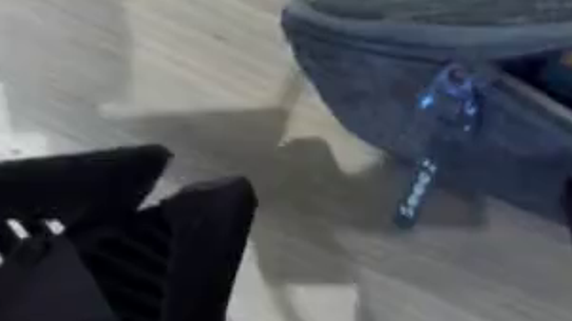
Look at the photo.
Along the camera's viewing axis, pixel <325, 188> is 11.4 inches out.
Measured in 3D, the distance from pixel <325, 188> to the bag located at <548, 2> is 5.3 inches.
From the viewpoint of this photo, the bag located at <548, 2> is 7.1 inches away.
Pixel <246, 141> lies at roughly 11.6 inches from the camera.
